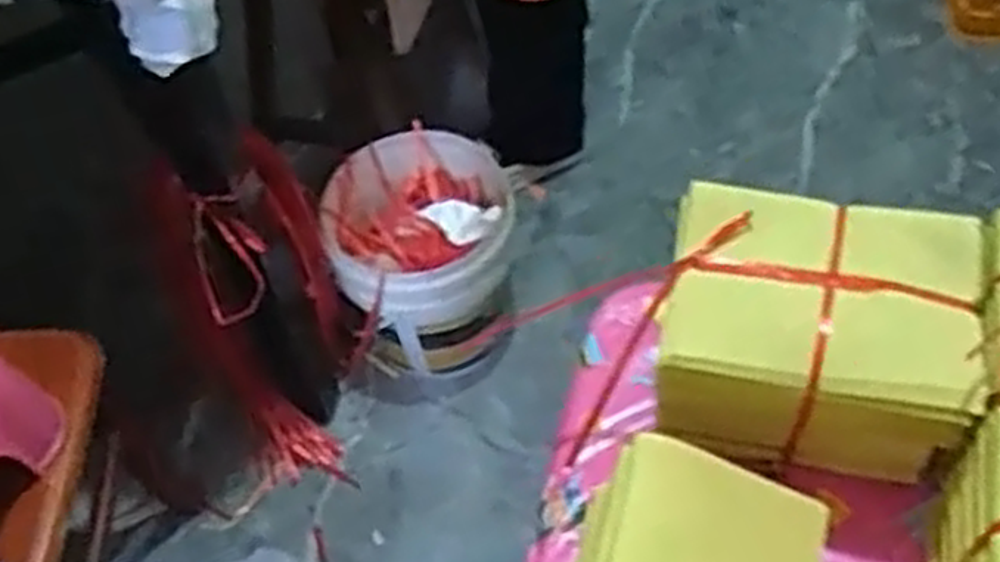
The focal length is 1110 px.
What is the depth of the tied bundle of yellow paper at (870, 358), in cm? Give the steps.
Endpoints: (660, 330), (981, 330)
Physical size ≈ 18.7 cm
Apparent size = 981 − 660 = 321 px
Distance from the camera = focal length × physical size / apparent size = 1110 × 18.7 / 321 = 64.7 cm
